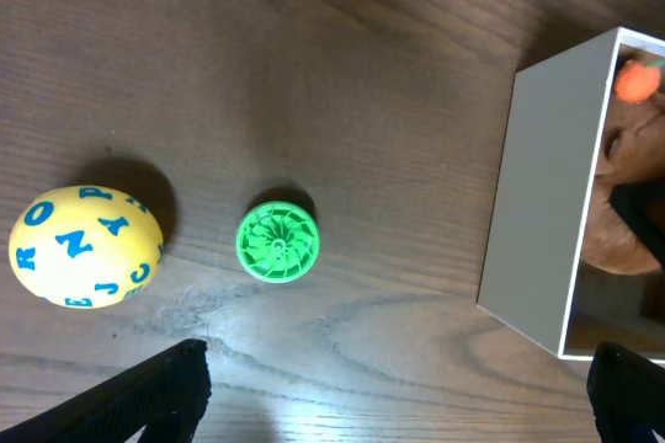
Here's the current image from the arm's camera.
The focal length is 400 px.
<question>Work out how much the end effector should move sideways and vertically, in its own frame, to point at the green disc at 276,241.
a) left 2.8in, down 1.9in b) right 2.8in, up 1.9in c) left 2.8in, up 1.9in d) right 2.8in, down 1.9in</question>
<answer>a</answer>
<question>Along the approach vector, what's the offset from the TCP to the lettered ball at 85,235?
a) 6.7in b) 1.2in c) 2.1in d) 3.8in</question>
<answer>d</answer>
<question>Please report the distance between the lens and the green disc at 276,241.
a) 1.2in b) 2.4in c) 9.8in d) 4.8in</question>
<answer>c</answer>
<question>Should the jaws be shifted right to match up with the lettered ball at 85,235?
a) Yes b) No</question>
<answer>b</answer>
